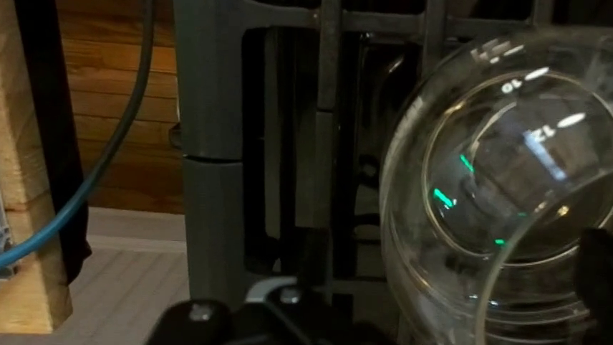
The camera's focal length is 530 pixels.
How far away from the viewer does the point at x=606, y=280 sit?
Its depth is about 0.136 m.

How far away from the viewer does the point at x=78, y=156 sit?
Its depth is about 0.465 m.

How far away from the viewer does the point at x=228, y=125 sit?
Its depth is about 0.286 m.

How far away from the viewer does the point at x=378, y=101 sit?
Its depth is about 0.285 m.

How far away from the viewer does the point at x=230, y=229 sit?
Its depth is about 0.305 m.

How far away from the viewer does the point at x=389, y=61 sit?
Its depth is about 0.278 m.

